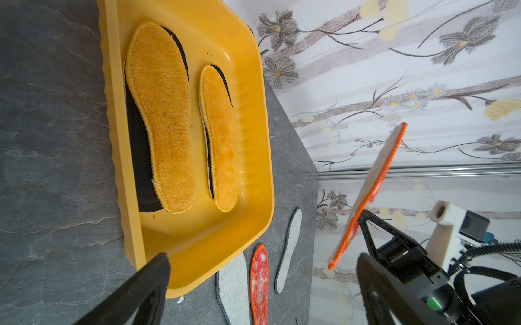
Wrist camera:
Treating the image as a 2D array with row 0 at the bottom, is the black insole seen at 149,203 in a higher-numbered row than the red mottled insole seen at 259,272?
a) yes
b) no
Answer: a)
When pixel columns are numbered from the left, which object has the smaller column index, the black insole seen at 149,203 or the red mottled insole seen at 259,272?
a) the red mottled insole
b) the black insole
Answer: b)
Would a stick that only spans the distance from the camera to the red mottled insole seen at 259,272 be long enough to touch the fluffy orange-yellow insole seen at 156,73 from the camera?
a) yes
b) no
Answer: a)
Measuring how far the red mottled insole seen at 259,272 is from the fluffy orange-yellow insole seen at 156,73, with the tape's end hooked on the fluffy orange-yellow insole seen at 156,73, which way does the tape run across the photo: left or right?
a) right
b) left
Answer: a)
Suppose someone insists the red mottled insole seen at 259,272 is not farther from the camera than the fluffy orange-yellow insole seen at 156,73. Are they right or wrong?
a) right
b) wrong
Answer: b)
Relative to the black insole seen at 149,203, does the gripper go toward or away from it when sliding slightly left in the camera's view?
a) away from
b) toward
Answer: b)
